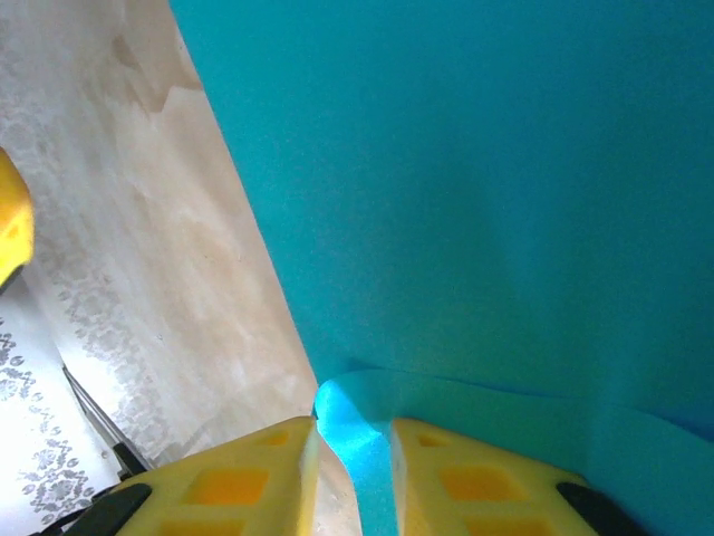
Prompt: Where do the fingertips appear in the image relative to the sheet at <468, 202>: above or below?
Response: below

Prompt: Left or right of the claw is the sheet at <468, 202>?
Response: right

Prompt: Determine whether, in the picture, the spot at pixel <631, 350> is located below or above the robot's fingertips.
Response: above

